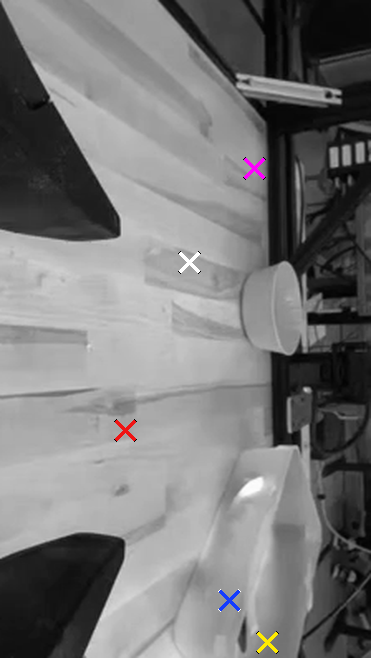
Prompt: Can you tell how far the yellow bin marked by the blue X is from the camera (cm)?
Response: That's 48.5 cm.

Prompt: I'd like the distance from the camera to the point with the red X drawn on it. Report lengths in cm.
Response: The point with the red X drawn on it sits about 43.9 cm away.

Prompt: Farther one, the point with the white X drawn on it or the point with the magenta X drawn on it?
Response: The point with the magenta X drawn on it.

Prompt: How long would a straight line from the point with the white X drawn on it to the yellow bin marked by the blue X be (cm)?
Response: About 32.7 cm, straight-line.

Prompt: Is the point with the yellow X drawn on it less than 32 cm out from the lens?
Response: No

